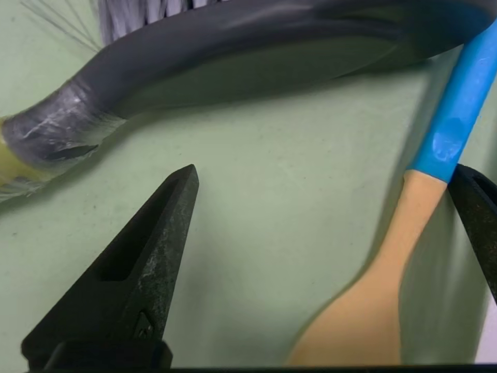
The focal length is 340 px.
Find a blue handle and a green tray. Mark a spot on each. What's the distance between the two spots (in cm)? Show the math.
Blue handle: pixel (483, 52), depth ≈ 11.6 cm
Green tray: pixel (301, 154), depth ≈ 13.5 cm
Gap across the image ≈ 7.2 cm
Depth gap = 13.5 − 11.6 = 1.9 cm
Straight-line distance = √(gap across the image² + depth gap²) = √(7.2² + 1.9²) = 7.4 cm
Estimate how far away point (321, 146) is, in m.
0.14
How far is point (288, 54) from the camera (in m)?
0.10
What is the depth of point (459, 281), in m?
0.13
